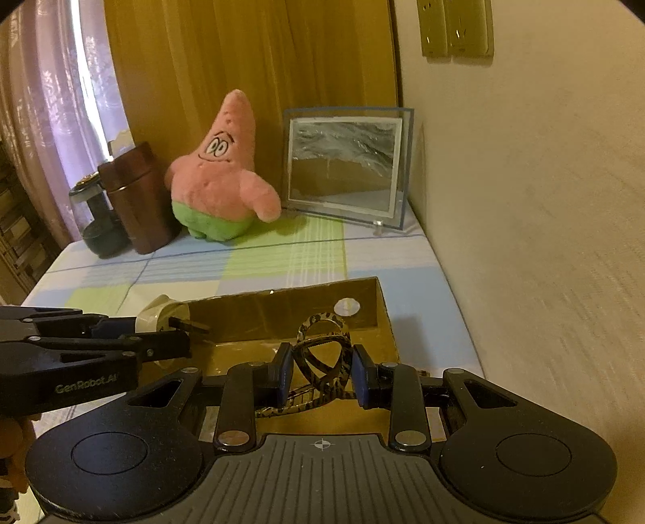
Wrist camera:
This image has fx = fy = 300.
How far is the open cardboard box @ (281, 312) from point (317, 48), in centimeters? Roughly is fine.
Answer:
~41 centimeters
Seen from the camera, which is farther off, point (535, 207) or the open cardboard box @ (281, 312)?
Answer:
Probably the open cardboard box @ (281, 312).
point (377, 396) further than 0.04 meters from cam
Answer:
Yes
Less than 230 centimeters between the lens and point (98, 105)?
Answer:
Yes
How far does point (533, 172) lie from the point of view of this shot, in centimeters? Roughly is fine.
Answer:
I'd estimate 15 centimeters.
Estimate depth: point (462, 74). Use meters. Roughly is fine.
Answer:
Maybe 0.20 meters.
